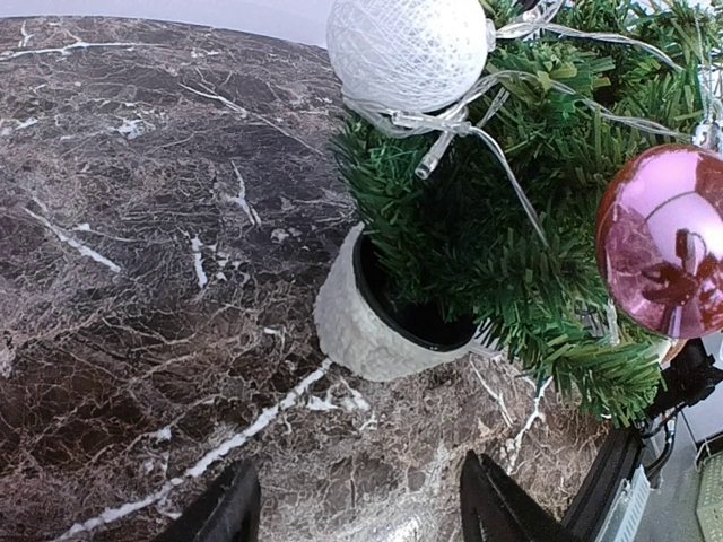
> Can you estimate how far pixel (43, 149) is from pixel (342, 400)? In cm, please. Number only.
28.4
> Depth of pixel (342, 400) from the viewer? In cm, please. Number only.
23.9
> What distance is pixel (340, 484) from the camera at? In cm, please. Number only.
20.4
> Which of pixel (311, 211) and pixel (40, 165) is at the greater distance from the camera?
pixel (311, 211)
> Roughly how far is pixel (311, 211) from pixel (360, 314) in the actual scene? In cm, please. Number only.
14.2
